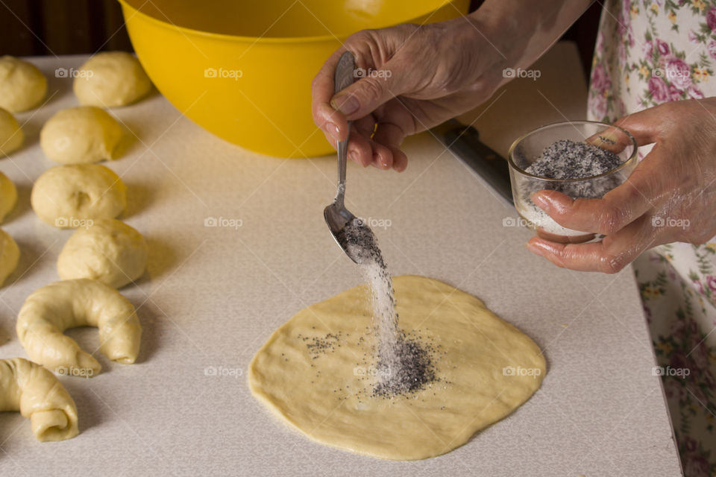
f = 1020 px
Compute the depth of the raw dough disc at pixel (396, 422) in camera coordinates.
Options: 23.1 centimeters | 38.4 centimeters | 63.8 centimeters
63.8 centimeters
I'd like to know which is nearer the camera: the small glass bowl at pixel (566, 186) or pixel (112, 239).
Options: pixel (112, 239) | the small glass bowl at pixel (566, 186)
the small glass bowl at pixel (566, 186)
Give an estimate of the distance between the metal spoon at pixel (338, 206) and the small glass bowl at pixel (566, 186).
Options: 15.7 centimeters | 9.9 centimeters | 6.3 centimeters
15.7 centimeters
Verify: pixel (707, 115) has smaller depth from the camera than pixel (485, 74).
Options: No | Yes
Yes
Under 54 centimeters from the camera, the metal spoon at pixel (338, 206)?
Options: Yes | No
No
I'd like the distance from the camera to the dough ball at pixel (77, 195).
Options: 77.3 centimeters | 42.2 centimeters | 141.6 centimeters | 23.0 centimeters
77.3 centimeters
how far the raw dough disc at pixel (396, 422) from the dough ball at pixel (77, 195)
Options: 30.9 centimeters | 64.0 centimeters
30.9 centimeters
